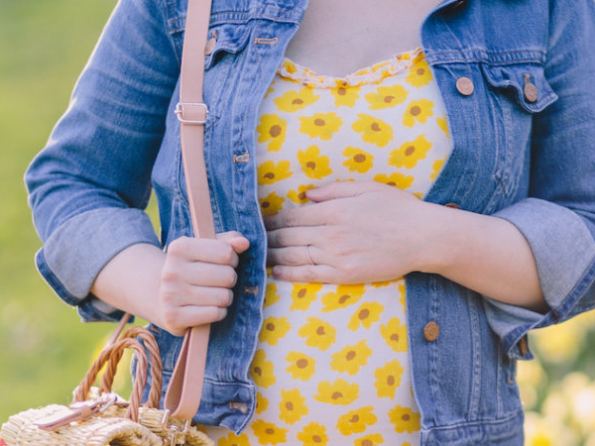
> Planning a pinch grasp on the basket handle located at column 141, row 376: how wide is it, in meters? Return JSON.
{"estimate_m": 0.094}
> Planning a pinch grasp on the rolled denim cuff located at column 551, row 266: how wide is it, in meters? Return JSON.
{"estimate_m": 0.151}
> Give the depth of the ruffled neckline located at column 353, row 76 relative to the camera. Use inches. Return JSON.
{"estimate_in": 52.1}
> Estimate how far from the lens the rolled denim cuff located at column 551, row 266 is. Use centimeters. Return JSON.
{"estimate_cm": 135.7}
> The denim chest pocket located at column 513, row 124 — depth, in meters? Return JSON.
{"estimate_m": 1.354}
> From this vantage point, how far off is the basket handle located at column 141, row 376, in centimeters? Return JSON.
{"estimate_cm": 131.0}
